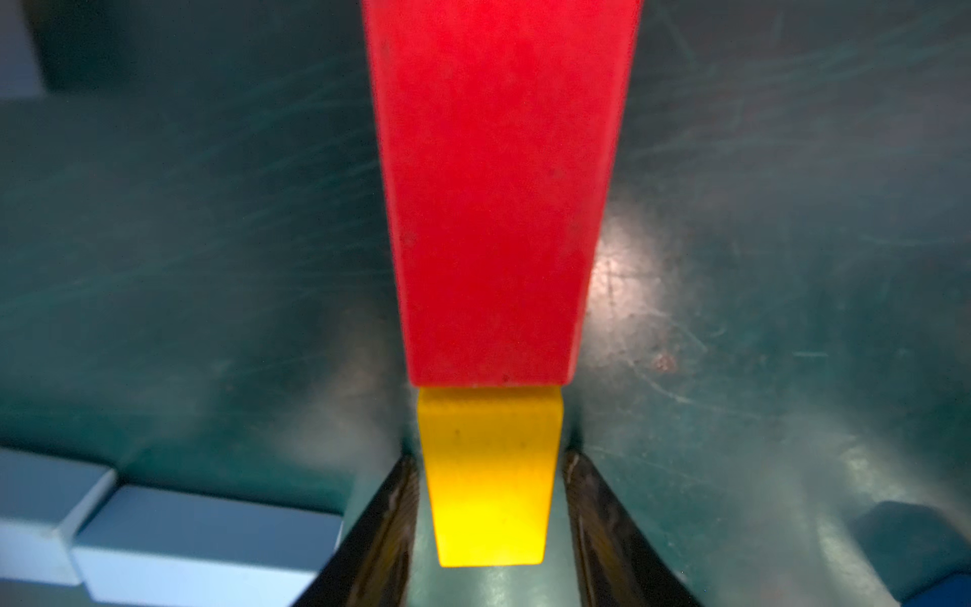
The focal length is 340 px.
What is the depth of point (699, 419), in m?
0.088
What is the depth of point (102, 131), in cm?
5.3
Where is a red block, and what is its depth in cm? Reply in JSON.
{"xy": [480, 296], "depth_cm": 5.1}
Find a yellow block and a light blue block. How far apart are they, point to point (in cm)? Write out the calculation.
Yellow block: pixel (490, 431), depth ≈ 6.6 cm
Light blue block: pixel (170, 549), depth ≈ 8.3 cm
Difference in the image plane ≈ 8.5 cm
Depth difference = 8.3 - 6.6 = 1.7 cm
Total distance = √(difference in the image plane² + depth difference²) = √(8.5² + 1.7²) = 8.7 cm
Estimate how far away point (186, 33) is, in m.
0.048
